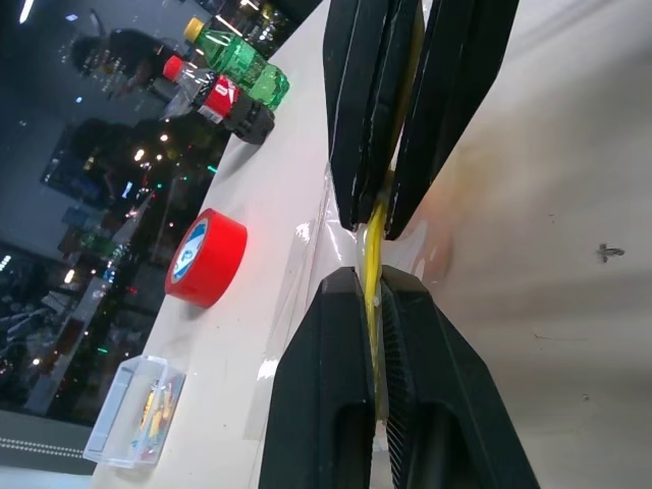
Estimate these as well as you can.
For this image, is the point at [634, 191] less than 240 mm away from the camera? Reply YES or NO.

YES.

Work out how far the point at [146, 437] is from the camera's viewpoint. Measure in millimeters. Leave out the unit.

384

Can you tell me which is farther away, the point at [287, 361] or the point at [543, 294]?

point at [543, 294]

